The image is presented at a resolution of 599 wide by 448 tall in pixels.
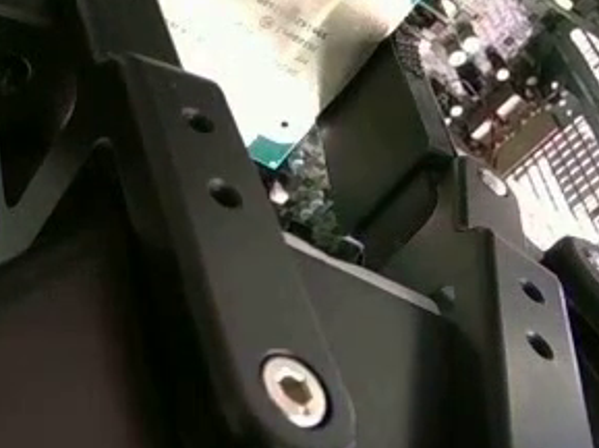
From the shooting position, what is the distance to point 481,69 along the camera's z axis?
1.374 ft

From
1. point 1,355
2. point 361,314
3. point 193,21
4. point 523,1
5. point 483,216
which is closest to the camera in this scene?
point 1,355

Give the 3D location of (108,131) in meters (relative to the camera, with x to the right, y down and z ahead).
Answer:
(-0.021, -0.010, 0.089)

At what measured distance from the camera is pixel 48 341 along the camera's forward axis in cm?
6.9

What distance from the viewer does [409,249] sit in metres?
0.13

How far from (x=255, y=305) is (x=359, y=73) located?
0.09 meters

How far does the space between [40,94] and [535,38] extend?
1.134ft

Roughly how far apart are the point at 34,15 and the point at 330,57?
6.2 cm

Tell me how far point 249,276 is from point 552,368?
0.132 feet

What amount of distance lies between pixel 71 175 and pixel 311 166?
36.1 centimetres

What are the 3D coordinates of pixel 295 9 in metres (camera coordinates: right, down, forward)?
(-0.001, -0.038, 0.145)

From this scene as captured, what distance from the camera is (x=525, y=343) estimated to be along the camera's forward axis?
9.7 cm

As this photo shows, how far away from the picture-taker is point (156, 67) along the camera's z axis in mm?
94

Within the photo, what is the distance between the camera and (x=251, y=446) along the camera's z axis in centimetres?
6.4

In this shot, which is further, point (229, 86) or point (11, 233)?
point (229, 86)

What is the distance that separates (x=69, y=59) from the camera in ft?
0.34

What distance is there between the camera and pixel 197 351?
6.9 cm

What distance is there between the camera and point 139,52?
0.327ft

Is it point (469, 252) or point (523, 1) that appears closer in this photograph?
point (469, 252)

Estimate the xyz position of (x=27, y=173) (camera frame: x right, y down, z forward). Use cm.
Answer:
(-3.7, -0.7, 10.9)

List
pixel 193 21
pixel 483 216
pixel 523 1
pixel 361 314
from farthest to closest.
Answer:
1. pixel 523 1
2. pixel 193 21
3. pixel 483 216
4. pixel 361 314
